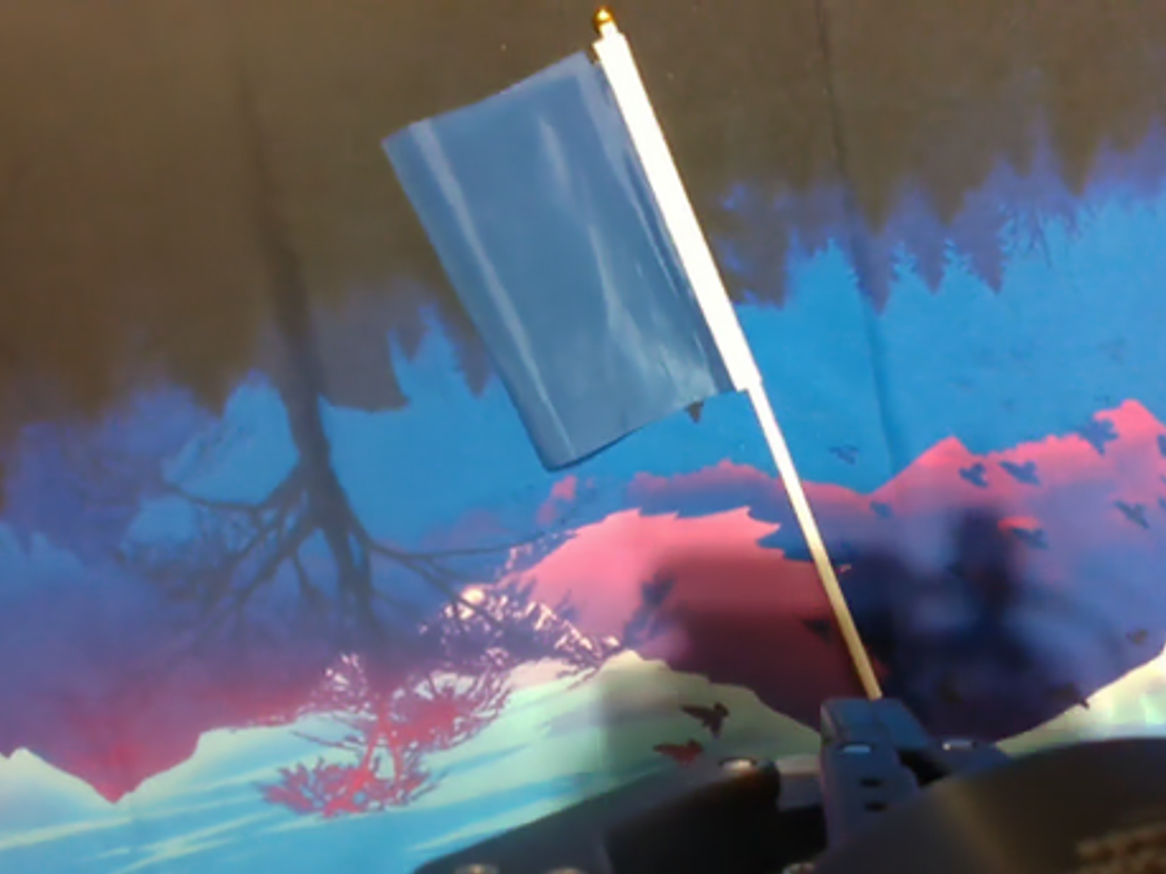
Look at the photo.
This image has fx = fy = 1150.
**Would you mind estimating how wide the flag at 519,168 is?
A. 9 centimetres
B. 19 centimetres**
A

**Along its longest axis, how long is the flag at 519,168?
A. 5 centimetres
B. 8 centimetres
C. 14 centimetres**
C

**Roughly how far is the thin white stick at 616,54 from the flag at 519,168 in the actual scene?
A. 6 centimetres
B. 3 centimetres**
A

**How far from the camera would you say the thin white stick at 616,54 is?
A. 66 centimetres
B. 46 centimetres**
B

